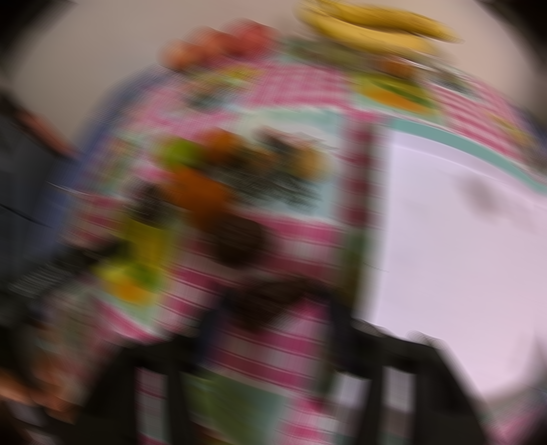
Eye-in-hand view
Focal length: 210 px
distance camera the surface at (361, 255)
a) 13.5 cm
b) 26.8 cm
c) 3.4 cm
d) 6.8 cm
a)
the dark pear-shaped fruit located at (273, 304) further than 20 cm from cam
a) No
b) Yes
a)
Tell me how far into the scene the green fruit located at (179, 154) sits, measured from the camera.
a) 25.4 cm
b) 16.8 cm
b)
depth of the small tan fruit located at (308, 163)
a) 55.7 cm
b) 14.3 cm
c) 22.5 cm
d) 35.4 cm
b)
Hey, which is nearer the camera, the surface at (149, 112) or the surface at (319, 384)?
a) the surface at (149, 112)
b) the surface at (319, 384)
b)
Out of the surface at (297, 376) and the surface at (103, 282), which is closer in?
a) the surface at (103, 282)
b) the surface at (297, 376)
b)
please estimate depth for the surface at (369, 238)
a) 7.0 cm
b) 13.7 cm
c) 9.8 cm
b)
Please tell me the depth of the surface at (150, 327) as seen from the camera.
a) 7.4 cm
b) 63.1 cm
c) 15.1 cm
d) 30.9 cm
c)
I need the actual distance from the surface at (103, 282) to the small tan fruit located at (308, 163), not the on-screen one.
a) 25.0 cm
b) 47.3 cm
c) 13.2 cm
a)
